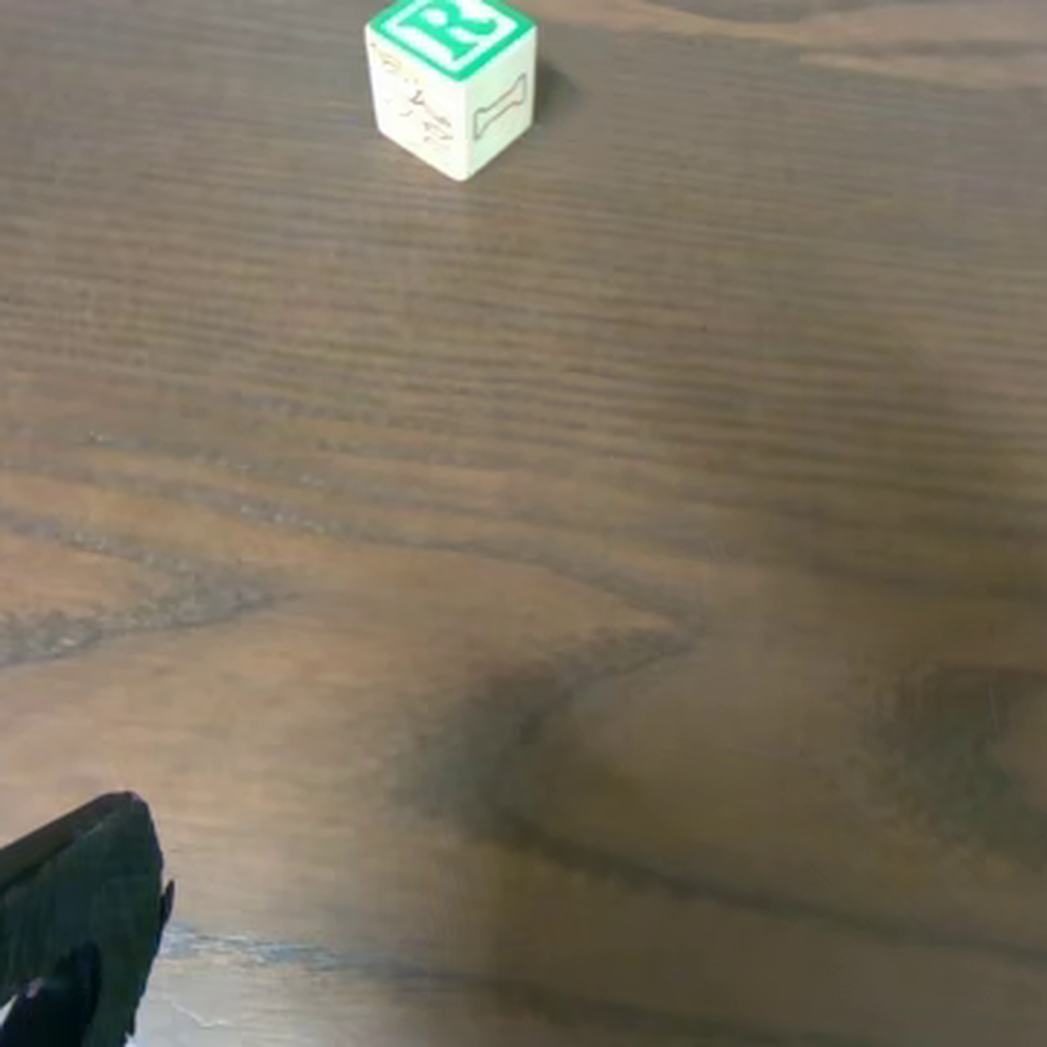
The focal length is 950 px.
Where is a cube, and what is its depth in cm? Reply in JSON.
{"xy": [443, 117], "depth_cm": 22.4}
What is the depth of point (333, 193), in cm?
23.4
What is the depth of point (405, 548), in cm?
19.5
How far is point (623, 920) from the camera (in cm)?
16.9
